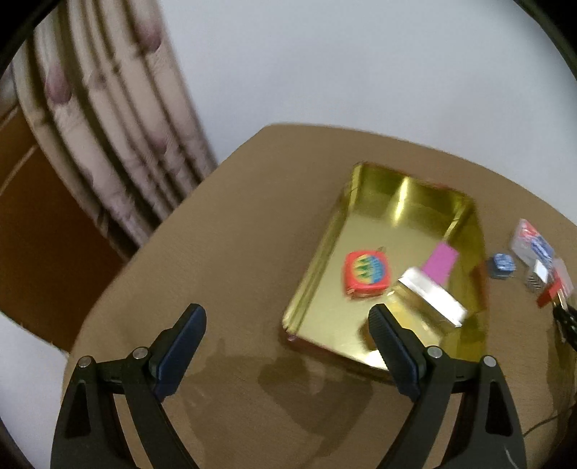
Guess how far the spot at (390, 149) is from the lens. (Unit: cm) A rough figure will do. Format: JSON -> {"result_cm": 37}
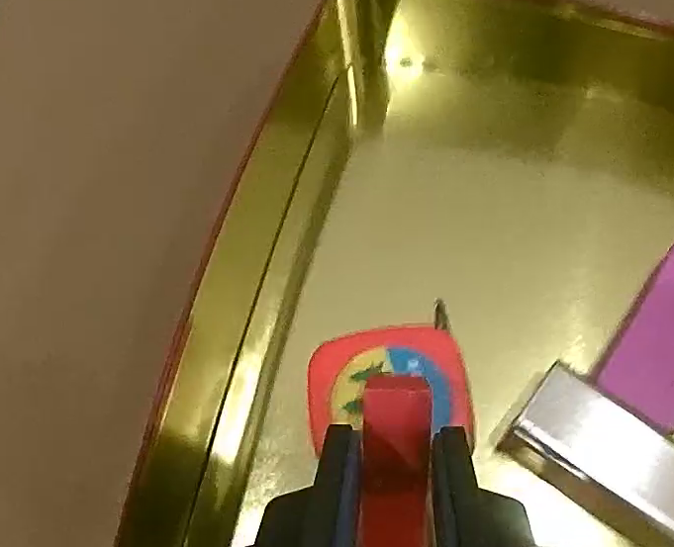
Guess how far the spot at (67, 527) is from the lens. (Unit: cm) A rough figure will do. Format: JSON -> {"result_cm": 18}
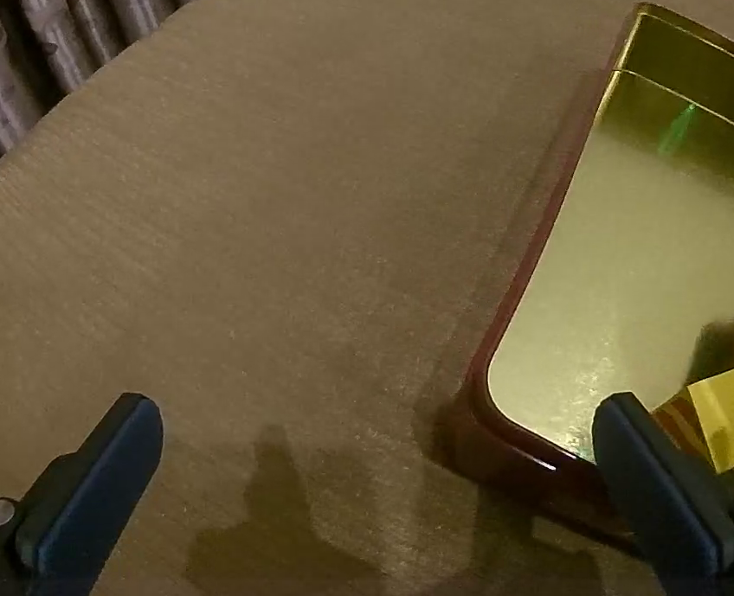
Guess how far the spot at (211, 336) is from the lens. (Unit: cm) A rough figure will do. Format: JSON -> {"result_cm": 19}
